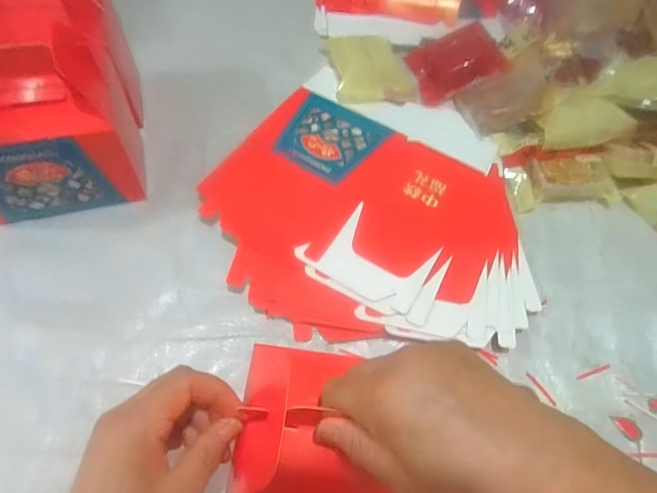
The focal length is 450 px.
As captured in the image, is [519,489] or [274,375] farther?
[274,375]

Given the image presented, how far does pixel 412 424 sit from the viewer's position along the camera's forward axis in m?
0.209

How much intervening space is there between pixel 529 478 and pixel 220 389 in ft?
0.562

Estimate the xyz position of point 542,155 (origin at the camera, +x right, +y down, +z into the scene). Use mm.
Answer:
(256, -108, 533)

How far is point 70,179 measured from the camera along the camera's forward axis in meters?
0.443

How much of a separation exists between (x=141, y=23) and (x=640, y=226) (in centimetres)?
68.7

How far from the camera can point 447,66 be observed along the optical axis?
60.7cm

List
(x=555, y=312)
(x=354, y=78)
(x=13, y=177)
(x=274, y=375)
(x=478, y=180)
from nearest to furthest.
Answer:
1. (x=274, y=375)
2. (x=13, y=177)
3. (x=555, y=312)
4. (x=478, y=180)
5. (x=354, y=78)

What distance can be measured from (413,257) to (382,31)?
0.374m

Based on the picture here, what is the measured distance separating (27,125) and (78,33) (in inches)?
3.80

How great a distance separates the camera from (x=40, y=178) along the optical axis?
430 millimetres

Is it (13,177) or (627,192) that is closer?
(13,177)

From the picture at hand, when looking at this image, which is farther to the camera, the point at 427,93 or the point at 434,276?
the point at 427,93

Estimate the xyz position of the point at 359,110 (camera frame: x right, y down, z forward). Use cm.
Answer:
(4.1, -17.7, 58.1)

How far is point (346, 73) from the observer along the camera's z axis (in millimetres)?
587

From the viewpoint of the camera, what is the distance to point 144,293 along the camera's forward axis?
1.483 ft

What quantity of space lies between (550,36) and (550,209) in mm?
228

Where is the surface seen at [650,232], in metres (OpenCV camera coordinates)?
(0.379, -0.017, 0.526)

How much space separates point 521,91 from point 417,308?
1.040 ft

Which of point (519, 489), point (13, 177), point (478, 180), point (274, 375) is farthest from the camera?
point (478, 180)

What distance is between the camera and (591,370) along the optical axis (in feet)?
1.471

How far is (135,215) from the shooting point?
0.496m

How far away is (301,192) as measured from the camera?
1.631 ft
